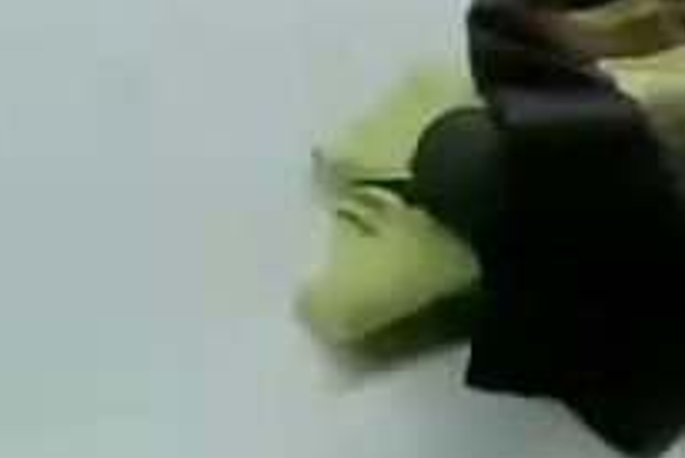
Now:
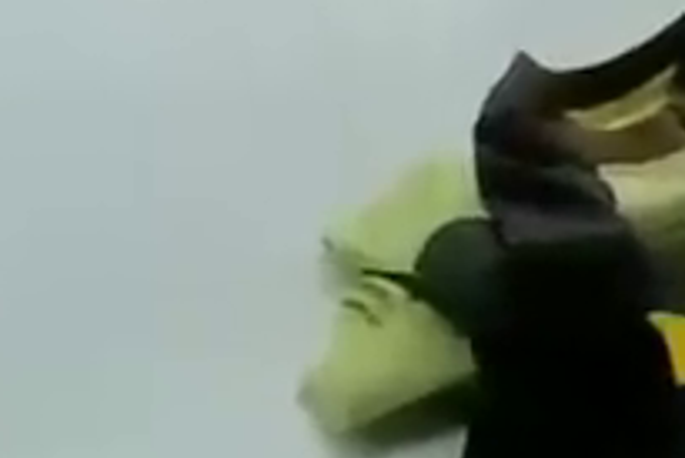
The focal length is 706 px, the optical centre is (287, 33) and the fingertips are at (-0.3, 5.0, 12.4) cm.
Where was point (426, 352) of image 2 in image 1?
[425, 260]
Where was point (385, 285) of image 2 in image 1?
[379, 194]
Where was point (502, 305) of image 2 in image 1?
[507, 193]
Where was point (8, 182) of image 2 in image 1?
out of view
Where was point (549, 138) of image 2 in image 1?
[545, 30]
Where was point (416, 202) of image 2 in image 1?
[407, 104]
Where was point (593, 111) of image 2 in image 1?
[589, 12]
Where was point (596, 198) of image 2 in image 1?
[598, 82]
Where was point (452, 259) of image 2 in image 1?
[448, 152]
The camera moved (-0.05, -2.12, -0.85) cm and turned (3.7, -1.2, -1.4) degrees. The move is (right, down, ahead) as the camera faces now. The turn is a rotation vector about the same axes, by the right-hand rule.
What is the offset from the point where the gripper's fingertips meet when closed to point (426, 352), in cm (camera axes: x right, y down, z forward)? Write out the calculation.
Same point in image 1: (425, 260)
Lens distortion: too large to triangulate
Depth by eye: about 22.2 cm
Right of the camera: about 4.8 cm
Down from the camera: about 11.0 cm
Offset = (right, down, depth) - fingertips = (4.8, 11.0, 22.2) - (-0.3, 5.0, 12.4) = (5.1, 6.0, 9.8) cm
If I closed now, would that point be between the fingertips? no
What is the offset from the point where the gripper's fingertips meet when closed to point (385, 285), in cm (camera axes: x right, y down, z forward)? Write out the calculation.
Same point in image 1: (379, 194)
Lens distortion: too large to triangulate
Depth by eye: about 26.2 cm
Right of the camera: about 3.9 cm
Down from the camera: about 9.9 cm
Offset = (right, down, depth) - fingertips = (3.9, 9.9, 26.2) - (-0.3, 5.0, 12.4) = (4.2, 4.9, 13.8) cm
If I closed now, would that point be between the fingertips? no
